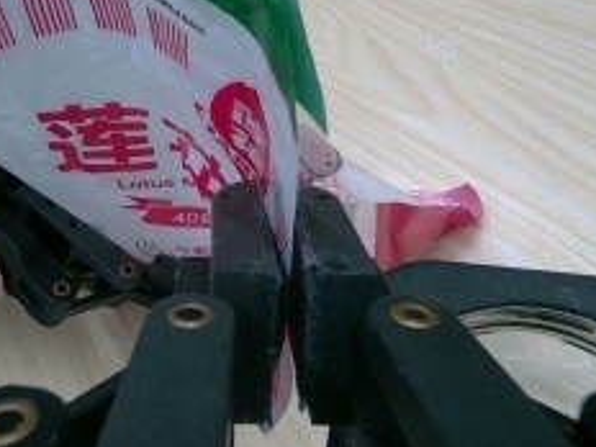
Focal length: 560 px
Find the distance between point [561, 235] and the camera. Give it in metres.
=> 0.22
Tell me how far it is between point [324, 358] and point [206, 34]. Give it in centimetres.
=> 6
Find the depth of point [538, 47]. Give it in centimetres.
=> 28
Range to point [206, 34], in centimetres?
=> 9
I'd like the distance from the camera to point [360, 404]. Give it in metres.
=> 0.08
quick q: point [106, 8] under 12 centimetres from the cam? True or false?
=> True
